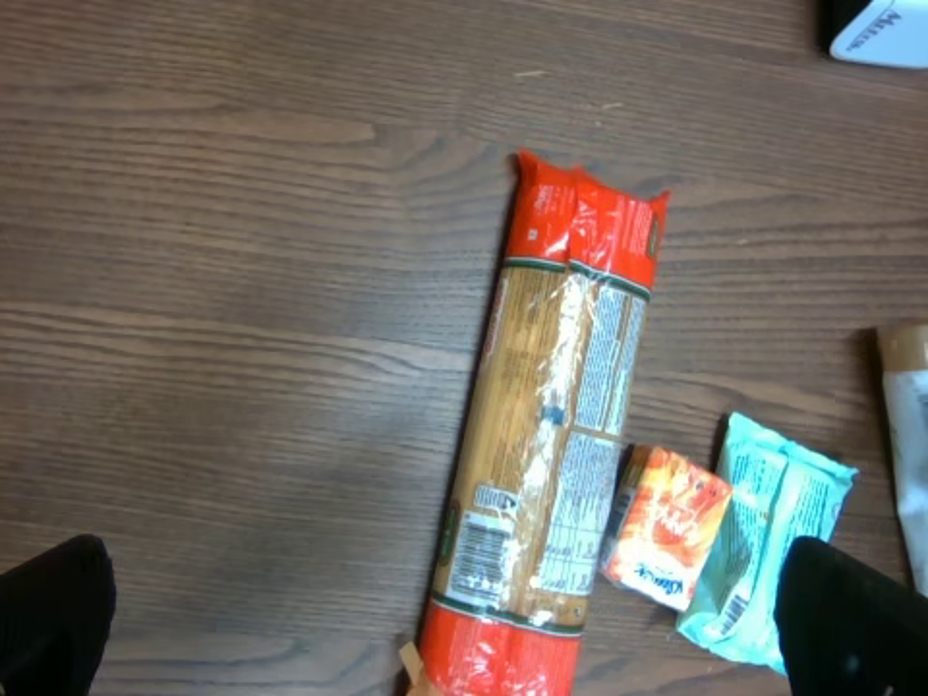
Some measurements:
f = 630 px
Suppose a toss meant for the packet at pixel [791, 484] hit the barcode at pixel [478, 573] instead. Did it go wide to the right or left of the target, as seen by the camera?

left

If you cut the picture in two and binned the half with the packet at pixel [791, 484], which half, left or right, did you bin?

right

